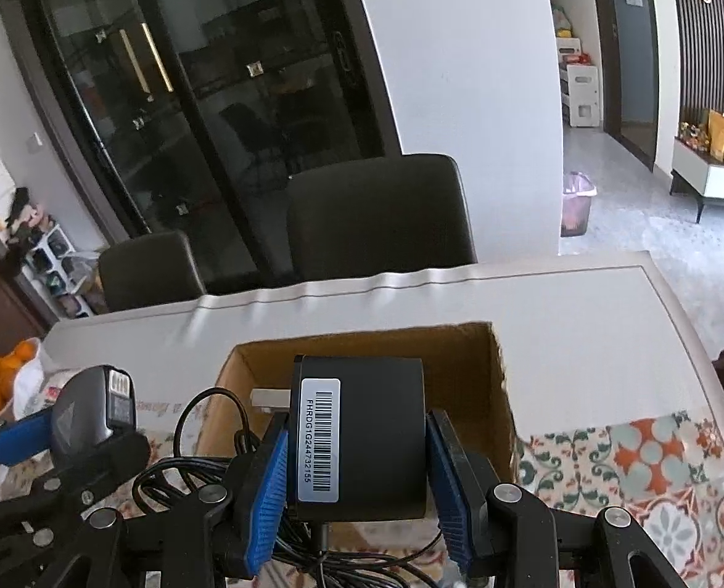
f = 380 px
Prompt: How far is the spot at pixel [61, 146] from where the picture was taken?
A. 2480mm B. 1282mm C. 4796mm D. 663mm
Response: B.

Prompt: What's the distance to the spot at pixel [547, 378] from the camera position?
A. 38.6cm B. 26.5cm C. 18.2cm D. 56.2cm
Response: A.

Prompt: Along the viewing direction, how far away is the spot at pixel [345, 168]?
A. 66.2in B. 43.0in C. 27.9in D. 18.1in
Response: C.

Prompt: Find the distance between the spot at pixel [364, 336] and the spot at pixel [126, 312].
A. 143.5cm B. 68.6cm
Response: B.

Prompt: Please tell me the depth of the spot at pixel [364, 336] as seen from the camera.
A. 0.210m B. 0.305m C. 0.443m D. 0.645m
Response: B.

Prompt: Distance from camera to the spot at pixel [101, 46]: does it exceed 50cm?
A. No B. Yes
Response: B.

